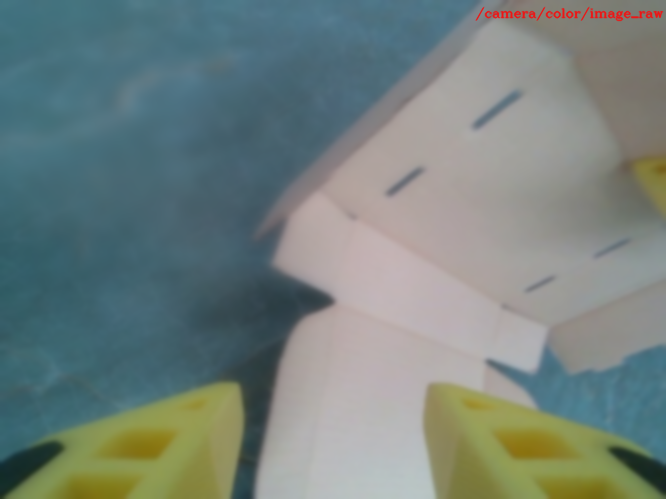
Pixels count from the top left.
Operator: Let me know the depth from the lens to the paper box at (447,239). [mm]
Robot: 216 mm.
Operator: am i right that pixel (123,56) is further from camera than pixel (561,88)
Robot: Yep.
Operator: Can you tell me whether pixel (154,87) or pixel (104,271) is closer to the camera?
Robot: Pixel (104,271).
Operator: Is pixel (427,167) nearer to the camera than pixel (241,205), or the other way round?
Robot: Pixel (427,167).
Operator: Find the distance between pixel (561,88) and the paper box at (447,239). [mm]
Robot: 89 mm.
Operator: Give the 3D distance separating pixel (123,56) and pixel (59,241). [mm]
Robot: 111 mm.
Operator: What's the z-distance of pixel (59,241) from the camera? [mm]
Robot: 177 mm.
